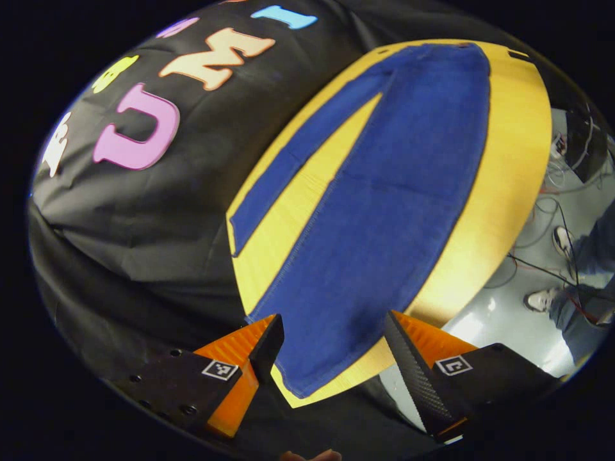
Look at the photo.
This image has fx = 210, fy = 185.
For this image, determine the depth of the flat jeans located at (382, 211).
0.233 metres
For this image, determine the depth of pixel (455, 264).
0.146 metres
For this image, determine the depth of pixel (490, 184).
0.140 metres
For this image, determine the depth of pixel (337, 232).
0.277 metres
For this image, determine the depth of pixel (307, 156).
0.450 metres
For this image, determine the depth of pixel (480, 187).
0.148 metres
